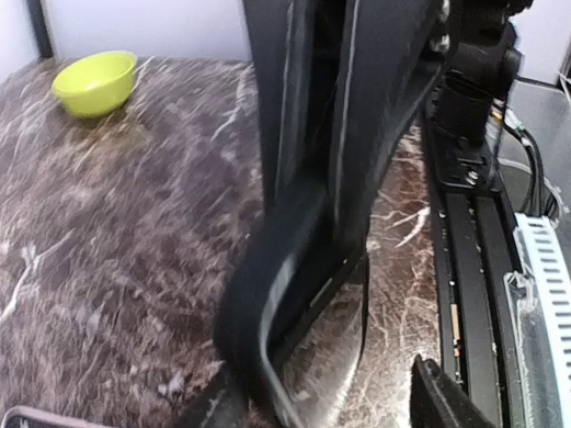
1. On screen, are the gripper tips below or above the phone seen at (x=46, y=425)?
above
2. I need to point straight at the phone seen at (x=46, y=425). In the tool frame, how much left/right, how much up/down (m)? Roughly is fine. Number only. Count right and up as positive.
-0.17, -0.11
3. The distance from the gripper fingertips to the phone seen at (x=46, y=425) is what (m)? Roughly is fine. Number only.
0.20
